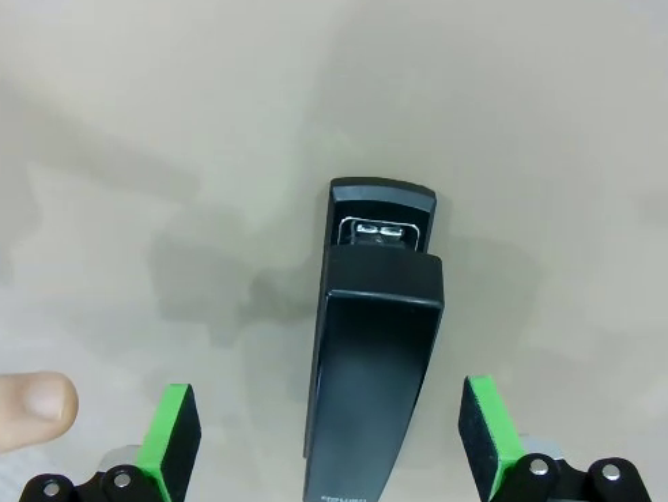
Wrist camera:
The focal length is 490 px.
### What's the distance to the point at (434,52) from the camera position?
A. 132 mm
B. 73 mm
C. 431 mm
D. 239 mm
A

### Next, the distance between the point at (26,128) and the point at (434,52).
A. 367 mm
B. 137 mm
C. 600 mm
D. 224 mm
B

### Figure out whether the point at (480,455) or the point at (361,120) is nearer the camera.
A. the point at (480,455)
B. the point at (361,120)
A

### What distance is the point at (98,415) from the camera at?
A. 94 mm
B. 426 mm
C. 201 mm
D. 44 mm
C

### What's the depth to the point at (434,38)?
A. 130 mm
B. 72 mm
A

